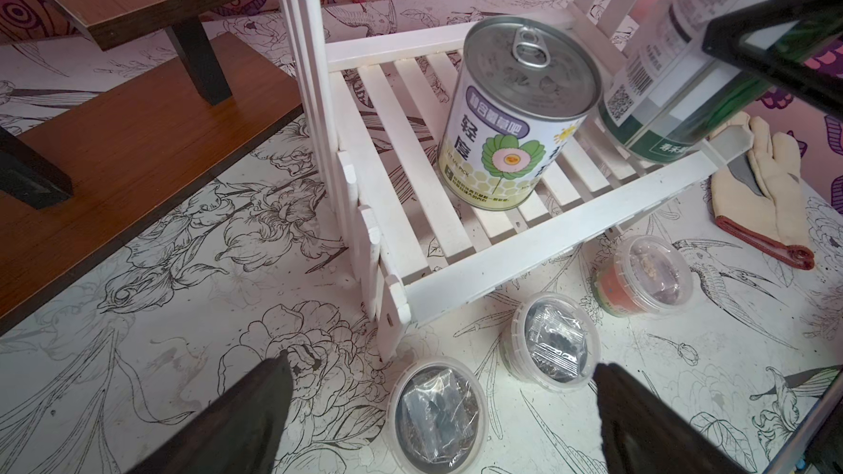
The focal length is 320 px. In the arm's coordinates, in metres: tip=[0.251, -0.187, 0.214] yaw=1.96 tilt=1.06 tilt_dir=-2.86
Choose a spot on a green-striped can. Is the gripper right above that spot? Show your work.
Green-striped can: at (692, 41)
Spot straight below the gripper: (405, 401)
Error right in the picture ≈ 0.136 m
Error up in the picture ≈ 0.153 m
Picture right, in the arm's axes = (cos(yaw), sin(yaw)) = (cos(1.96), sin(1.96)) = (-0.379, 0.925)
Picture up, in the arm's axes = (-sin(yaw), cos(yaw)) = (-0.925, -0.379)
Move = error right × picture right + error up × picture up = 0.136 × (-0.379, 0.925) + 0.153 × (-0.925, -0.379) = (-0.193, 0.068) m
Goal = tip + move = (0.251, -0.187) + (-0.193, 0.068) = (0.058, -0.119) m
Distance to move = √((-0.193)² + 0.068²) = 0.205 m
Lined up (within 0.02 m)? 0.205 ≥ 0.02, so no
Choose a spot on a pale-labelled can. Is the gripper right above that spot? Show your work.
Pale-labelled can: at (514, 115)
Spot straight below the gripper: (405, 401)
Error right in the picture ≈ 0.032 m
Error up in the picture ≈ 0.100 m
Picture right, in the arm's axes = (cos(yaw), sin(yaw)) = (cos(1.96), sin(1.96)) = (-0.379, 0.925)
Picture up, in the arm's axes = (-sin(yaw), cos(yaw)) = (-0.925, -0.379)
Move = error right × picture right + error up × picture up = 0.032 × (-0.379, 0.925) + 0.100 × (-0.925, -0.379) = (-0.105, -0.008) m
Goal = tip + move = (0.251, -0.187) + (-0.105, -0.008) = (0.146, -0.195) m
Distance to move = √((-0.105)² + (-0.008)²) = 0.105 m
Lined up (within 0.02 m)? 0.105 ≥ 0.02, so no
